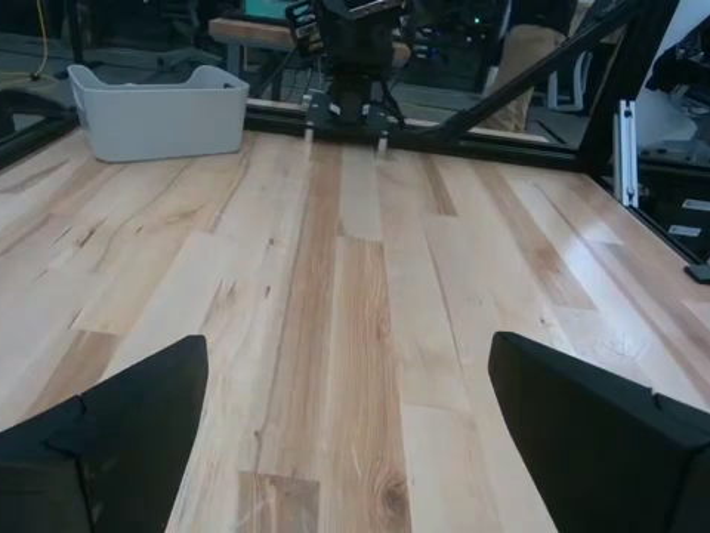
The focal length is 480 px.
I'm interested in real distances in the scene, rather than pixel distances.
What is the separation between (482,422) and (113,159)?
0.479 metres

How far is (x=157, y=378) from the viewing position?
0.254 feet

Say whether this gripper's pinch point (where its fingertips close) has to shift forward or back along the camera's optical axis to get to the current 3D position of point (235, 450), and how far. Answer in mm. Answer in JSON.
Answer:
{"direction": "forward", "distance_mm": 130}

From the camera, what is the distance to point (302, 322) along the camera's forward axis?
33.8 cm

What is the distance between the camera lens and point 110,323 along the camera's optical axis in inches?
11.96

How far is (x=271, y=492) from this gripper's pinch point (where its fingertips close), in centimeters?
15.0

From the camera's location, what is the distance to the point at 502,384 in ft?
0.344

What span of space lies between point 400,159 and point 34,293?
49.4cm

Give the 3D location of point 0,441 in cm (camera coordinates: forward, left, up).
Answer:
(5.6, 4.5, -2.2)

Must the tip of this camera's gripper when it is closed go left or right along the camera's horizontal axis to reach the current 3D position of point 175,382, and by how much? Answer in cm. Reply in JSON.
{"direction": "left", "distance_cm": 3.2}

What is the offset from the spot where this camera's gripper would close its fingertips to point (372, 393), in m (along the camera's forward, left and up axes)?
(0.181, -0.009, -0.056)

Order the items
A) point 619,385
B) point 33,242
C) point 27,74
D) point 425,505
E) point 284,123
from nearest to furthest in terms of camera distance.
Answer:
point 619,385 → point 425,505 → point 33,242 → point 284,123 → point 27,74

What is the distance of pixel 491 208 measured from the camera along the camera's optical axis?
57.7 cm

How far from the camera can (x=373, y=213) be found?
51.3 centimetres

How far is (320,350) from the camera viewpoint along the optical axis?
31.6 centimetres

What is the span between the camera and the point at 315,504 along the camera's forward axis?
22.3cm

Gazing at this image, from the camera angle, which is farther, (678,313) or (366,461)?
(678,313)

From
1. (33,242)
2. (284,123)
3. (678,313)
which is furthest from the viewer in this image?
(284,123)

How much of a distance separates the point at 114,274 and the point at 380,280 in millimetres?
211

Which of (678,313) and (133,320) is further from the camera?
(678,313)

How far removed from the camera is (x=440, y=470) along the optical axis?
0.828ft

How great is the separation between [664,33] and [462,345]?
1.857ft

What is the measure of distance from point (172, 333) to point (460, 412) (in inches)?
7.41

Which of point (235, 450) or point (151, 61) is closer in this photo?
point (235, 450)

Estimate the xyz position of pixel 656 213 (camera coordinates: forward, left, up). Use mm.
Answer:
(777, -461, 81)

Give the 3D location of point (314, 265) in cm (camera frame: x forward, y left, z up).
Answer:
(40.6, 3.5, 0.1)

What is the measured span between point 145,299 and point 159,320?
0.087 ft
